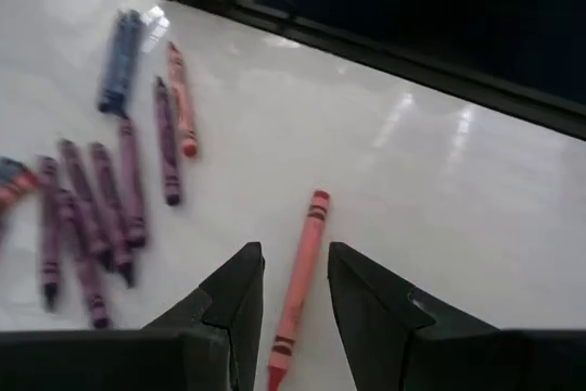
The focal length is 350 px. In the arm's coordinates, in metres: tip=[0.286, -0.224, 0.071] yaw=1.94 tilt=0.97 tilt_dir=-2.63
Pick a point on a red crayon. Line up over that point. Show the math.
Red crayon: at (314, 228)
Going straight down, the gripper lands at: (310, 311)
Offset right in the picture ≈ 0.006 m
Offset up in the picture ≈ 0.036 m
Picture right, in the arm's axes = (cos(yaw), sin(yaw)) = (cos(1.94), sin(1.94)) = (-0.361, 0.933)
Picture up, in the arm's axes = (-sin(yaw), cos(yaw)) = (-0.933, -0.361)
Move = offset right × picture right + offset up × picture up = 0.006 × (-0.361, 0.933) + 0.036 × (-0.933, -0.361) = (-0.036, -0.007) m
Goal = tip + move = (0.286, -0.224) + (-0.036, -0.007) = (0.250, -0.231) m
Distance to move = √((-0.036)² + (-0.007)²) = 0.037 m
Lined up to begin with (within 0.02 m)? 0.037 ≥ 0.02, so no
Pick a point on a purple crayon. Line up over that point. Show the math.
Purple crayon: at (164, 115)
Going straight down, the gripper lands at: (310, 311)
Offset right in the picture ≈ -0.081 m
Offset up in the picture ≈ 0.121 m
Picture right, in the arm's axes = (cos(yaw), sin(yaw)) = (cos(1.94), sin(1.94)) = (-0.361, 0.933)
Picture up, in the arm's axes = (-sin(yaw), cos(yaw)) = (-0.933, -0.361)
Move = offset right × picture right + offset up × picture up = -0.081 × (-0.361, 0.933) + 0.121 × (-0.933, -0.361) = (-0.084, -0.119) m
Goal = tip + move = (0.286, -0.224) + (-0.084, -0.119) = (0.202, -0.343) m
Distance to move = √((-0.084)² + (-0.119)²) = 0.146 m
Lined up to begin with (within 0.02 m)? 0.146 ≥ 0.02, so no
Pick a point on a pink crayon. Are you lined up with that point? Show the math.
Pink crayon: at (176, 63)
Going straight down, the gripper lands at: (310, 311)
Offset right in the picture ≈ -0.077 m
Offset up in the picture ≈ 0.168 m
Picture right, in the arm's axes = (cos(yaw), sin(yaw)) = (cos(1.94), sin(1.94)) = (-0.361, 0.933)
Picture up, in the arm's axes = (-sin(yaw), cos(yaw)) = (-0.933, -0.361)
Move = offset right × picture right + offset up × picture up = -0.077 × (-0.361, 0.933) + 0.168 × (-0.933, -0.361) = (-0.129, -0.132) m
Goal = tip + move = (0.286, -0.224) + (-0.129, -0.132) = (0.157, -0.356) m
Distance to move = √((-0.129)² + (-0.132)²) = 0.185 m
Lined up (within 0.02 m)? 0.185 ≥ 0.02, so no
